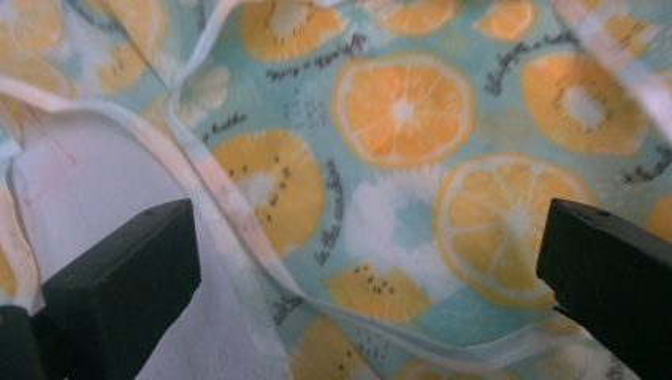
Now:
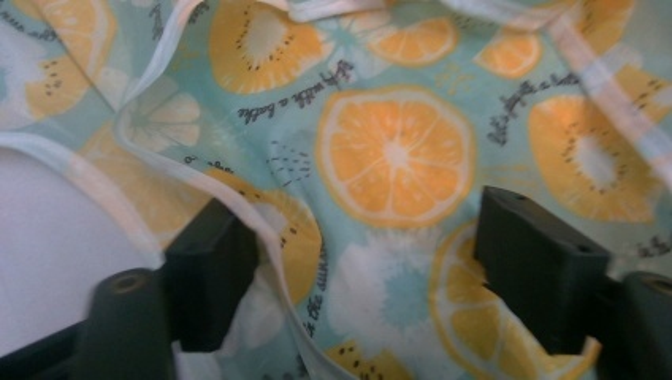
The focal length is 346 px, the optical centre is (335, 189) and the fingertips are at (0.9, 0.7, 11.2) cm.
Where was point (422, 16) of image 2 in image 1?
out of view
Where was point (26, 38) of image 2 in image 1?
[96, 30]
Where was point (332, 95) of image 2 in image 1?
[346, 63]
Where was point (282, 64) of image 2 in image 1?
[304, 37]
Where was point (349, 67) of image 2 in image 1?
[362, 39]
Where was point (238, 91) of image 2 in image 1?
[266, 57]
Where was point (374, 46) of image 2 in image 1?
[384, 20]
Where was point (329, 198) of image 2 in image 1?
[343, 144]
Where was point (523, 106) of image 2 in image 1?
[517, 63]
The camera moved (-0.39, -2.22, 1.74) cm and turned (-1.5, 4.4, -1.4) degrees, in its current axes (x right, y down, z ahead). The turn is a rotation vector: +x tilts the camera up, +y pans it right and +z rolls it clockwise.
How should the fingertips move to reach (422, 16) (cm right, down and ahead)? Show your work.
In image 1: out of view, so can't triangulate
Estimated depth ≈ 12.9 cm
Right of the camera = (x - centre x) × depth / focal length = (422 - 335) × 12.9 / 346 = 3.2 cm
Down from the camera = (y - centre y) × depth / focal length = (16 - 189) × 12.9 / 346 = -6.5 cm
From the fingertips = (right, down, depth) - fingertips = (3.2, -6.5, 12.9) - (0.9, 0.7, 11.2) = (2.3, -7.2, 1.7) cm
Between the fingers? no
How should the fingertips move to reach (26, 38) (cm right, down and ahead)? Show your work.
In image 1: (96, 30)
Lens distortion: small
With the camera's turn undone = (96, 30) rotated by (1.5, -4.4, 1.4) degrees = (55, 2)
Parallax in y = 2 - 38 = -36 px
Pixels from centre = 2 - 189 = -187 px
Depth = (focal length × move down - pixels from centre × move ahead) / parallax = (346 × (-2.22) - (-187) × 1.74) / (-36) = (-768.12 - (-325.38)) / (-36) = -442.74 / (-36) = 12.3 cm
Right of the camera = (x - centre x) × depth / focal length = (26 - 335) × 12.3 / 346 = -11.0 cm
Down from the camera = (y - centre y) × depth / focal length = (38 - 189) × 12.3 / 346 = -5.4 cm
From the fingertips = (right, down, depth) - fingertips = (-11.0, -5.4, 12.3) - (0.9, 0.7, 11.2) = (-11.9, -6.1, 1.1) cm
Between the fingers? no
